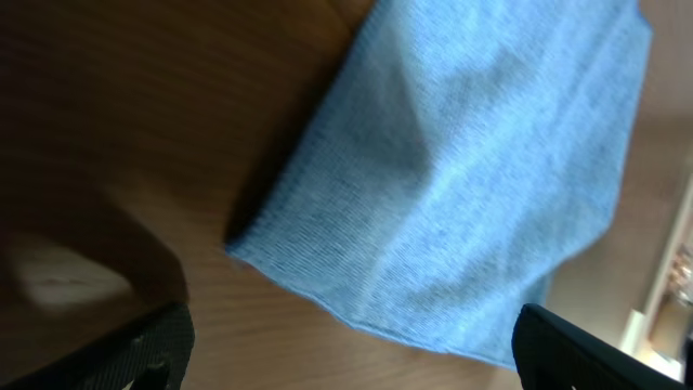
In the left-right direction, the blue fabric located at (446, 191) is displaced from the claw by 1.9 in right.
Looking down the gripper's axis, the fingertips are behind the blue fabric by 3.4 in.
